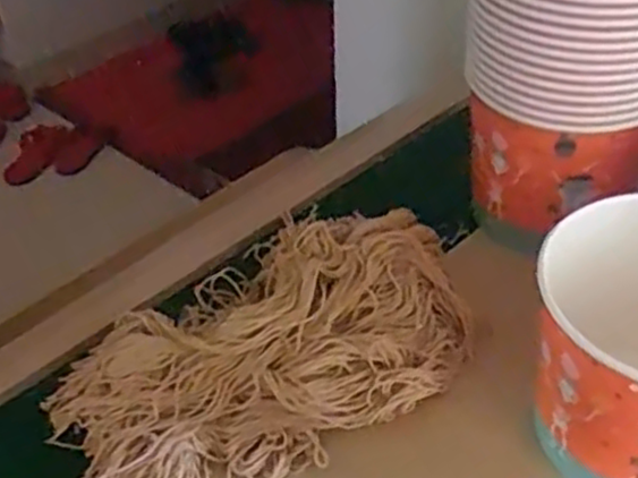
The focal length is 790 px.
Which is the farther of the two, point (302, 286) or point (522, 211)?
point (522, 211)

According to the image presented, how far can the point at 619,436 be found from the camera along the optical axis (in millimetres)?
425

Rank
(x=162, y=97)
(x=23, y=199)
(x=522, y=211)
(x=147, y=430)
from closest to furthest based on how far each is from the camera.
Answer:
(x=147, y=430) → (x=522, y=211) → (x=162, y=97) → (x=23, y=199)

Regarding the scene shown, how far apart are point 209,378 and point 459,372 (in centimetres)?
17.7

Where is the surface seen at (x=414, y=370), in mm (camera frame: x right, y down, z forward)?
(64, 90, 528)

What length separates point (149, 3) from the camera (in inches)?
29.03

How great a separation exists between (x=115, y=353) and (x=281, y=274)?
0.133 metres

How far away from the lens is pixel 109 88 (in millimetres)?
886

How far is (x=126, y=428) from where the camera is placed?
20.14 inches

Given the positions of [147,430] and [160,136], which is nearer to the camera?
[147,430]

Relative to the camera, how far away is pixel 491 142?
1.990 ft

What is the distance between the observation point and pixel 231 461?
1.634ft

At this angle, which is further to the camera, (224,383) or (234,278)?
(234,278)

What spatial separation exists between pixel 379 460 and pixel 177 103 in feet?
1.904

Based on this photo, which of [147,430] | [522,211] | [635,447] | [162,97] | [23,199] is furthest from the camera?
[23,199]

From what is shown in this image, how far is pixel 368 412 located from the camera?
0.515m

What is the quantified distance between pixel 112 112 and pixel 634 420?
71.0cm

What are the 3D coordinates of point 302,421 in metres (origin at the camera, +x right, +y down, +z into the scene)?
(-0.011, 0.120, 0.505)

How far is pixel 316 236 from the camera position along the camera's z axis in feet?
1.945

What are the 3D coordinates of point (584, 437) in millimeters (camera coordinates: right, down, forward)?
(154, 116, 452)

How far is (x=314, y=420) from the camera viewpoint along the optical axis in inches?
20.00

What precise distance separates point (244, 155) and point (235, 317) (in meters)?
0.578

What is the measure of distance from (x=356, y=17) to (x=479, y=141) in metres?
0.770
